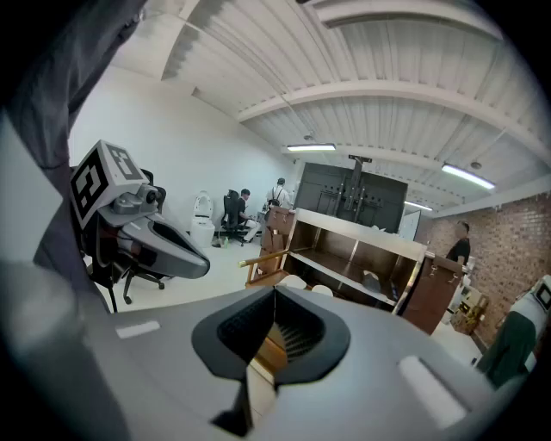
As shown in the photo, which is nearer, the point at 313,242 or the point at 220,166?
the point at 313,242

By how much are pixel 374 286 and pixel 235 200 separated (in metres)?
2.58

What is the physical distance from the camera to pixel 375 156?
231.6cm

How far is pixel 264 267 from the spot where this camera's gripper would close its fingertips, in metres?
1.01

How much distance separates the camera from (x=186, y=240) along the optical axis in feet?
0.48

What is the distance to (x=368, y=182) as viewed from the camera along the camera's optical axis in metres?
1.18

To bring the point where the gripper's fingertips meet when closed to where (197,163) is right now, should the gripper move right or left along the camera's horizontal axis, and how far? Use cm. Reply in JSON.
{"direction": "left", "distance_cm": 154.4}

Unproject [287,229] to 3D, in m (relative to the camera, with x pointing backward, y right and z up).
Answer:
(-0.929, 0.077, -0.063)

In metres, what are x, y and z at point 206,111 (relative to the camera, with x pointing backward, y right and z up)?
(-2.018, -1.447, 2.253)

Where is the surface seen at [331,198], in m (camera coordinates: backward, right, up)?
(-1.345, 0.594, 0.243)

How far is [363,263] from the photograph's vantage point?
0.90 metres

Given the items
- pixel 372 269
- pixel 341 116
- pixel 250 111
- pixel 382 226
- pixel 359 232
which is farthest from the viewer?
pixel 250 111

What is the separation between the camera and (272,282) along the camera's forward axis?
27.06 inches

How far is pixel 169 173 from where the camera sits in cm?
188.0

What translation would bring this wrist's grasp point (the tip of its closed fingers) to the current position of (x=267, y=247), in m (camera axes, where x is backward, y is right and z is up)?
(-0.938, -0.067, -0.166)

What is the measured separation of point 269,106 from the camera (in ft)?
6.06

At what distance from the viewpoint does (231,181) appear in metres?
2.82

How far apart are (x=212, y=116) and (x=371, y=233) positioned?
329.8 cm

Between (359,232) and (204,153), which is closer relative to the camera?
(359,232)

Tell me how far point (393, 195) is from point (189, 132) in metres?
3.32

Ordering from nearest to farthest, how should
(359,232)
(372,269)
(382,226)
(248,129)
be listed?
(359,232), (372,269), (382,226), (248,129)

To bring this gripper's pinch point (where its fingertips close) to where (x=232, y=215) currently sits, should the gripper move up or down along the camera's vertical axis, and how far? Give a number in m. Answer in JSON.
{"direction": "up", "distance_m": 0.158}

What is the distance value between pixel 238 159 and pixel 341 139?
8.072ft

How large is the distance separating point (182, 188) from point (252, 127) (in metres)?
2.19

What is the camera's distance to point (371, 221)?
3.812 feet

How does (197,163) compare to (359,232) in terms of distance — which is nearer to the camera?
(359,232)

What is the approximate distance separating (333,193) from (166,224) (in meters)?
1.39
